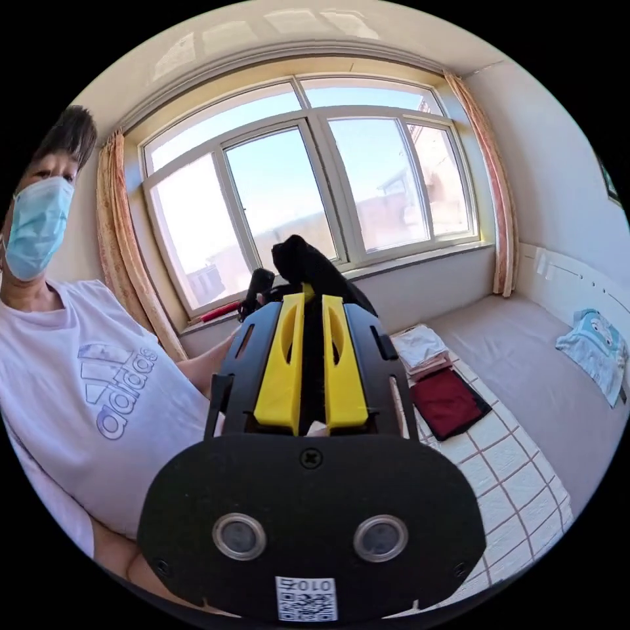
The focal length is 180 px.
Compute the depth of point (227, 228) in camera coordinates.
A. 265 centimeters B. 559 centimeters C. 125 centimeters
C. 125 centimeters
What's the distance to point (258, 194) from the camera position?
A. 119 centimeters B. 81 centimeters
A. 119 centimeters
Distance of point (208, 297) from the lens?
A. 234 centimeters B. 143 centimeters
B. 143 centimeters
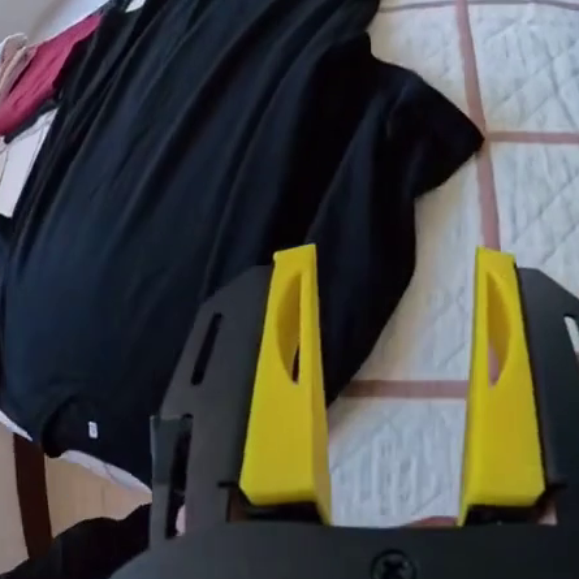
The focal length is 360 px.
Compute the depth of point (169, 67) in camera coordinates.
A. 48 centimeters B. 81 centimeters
A. 48 centimeters
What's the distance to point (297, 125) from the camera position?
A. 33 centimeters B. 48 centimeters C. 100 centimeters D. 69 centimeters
A. 33 centimeters
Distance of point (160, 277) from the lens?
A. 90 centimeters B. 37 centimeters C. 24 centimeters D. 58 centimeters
B. 37 centimeters
